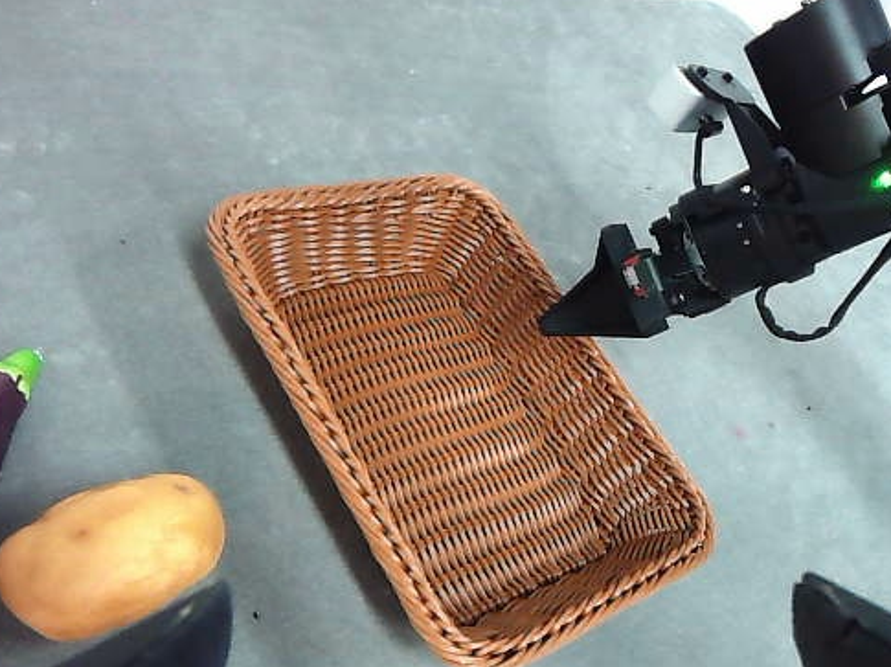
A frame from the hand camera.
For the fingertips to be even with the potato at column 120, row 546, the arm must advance 188mm.
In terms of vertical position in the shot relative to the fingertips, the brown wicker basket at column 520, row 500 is further up.
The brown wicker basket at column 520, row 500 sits 361mm from the gripper's fingertips.
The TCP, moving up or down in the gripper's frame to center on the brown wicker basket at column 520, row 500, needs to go 136mm down.
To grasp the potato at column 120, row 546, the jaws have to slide left.
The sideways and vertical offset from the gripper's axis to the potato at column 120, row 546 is 160mm left and 89mm down.
